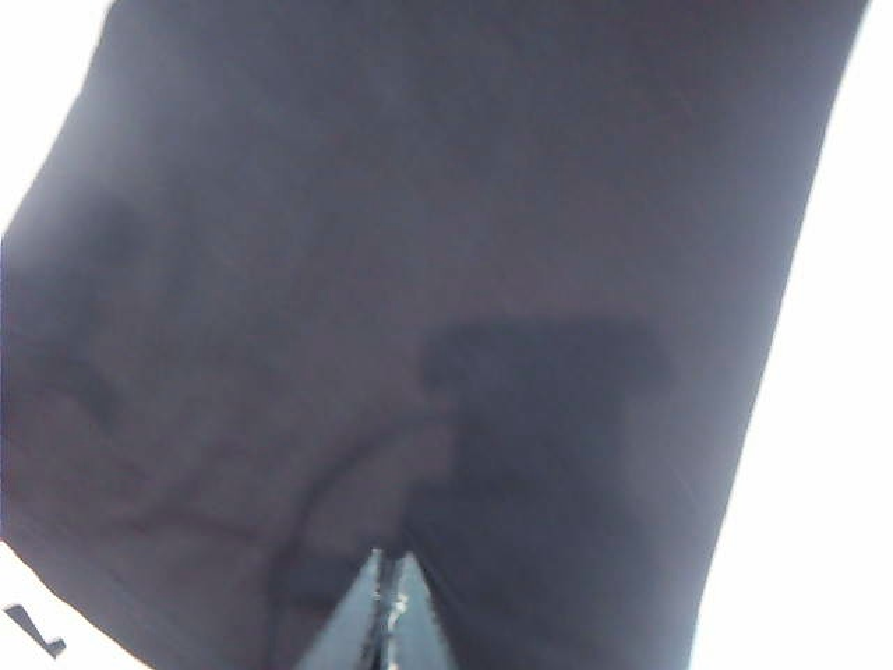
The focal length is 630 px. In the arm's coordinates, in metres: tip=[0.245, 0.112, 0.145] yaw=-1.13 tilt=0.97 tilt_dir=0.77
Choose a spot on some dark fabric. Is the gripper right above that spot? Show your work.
Dark fabric: pixel (395, 275)
Where the gripper would land: (594, 575)
Error right in the image ≈ -0.077 m
Error up in the image ≈ 0.115 m
Image right, in the arm's axes = (cos(yaw), sin(yaw)) = (cos(-1.13), sin(-1.13)) = (0.427, -0.904)
Image up, in the arm's axes = (-sin(yaw), cos(yaw)) = (0.904, 0.427)
Move = error right × image right + error up × image up = -0.077 × (0.427, -0.904) + 0.115 × (0.904, 0.427) = (0.071, 0.119) m
Goal = tip + move = (0.245, 0.112) + (0.071, 0.119) = (0.316, 0.231) m
Distance to move = √(0.071² + 0.119²) = 0.139 m
Lined up (within 0.02 m)? 0.139 ≥ 0.02, so no
